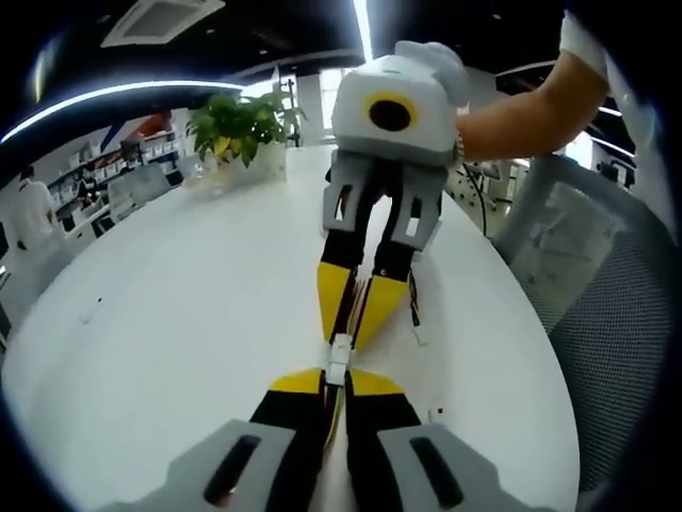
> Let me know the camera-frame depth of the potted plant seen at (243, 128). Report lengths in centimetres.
50.5cm.
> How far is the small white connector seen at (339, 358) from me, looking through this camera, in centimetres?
12.7cm.
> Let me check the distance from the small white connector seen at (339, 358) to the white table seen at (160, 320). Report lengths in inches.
8.1in.
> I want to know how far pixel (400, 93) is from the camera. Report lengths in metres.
0.086m.
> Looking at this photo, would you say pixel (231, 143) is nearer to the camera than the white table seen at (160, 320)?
Nope.
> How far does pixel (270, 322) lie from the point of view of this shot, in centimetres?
18.6cm.
